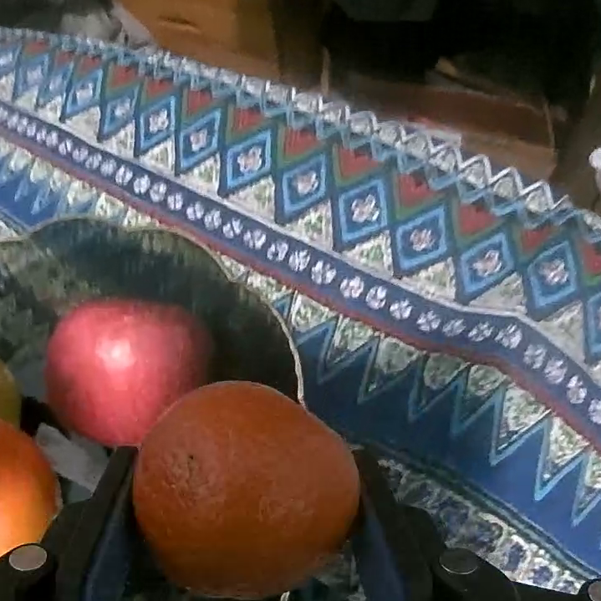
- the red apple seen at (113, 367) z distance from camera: 7.4 in
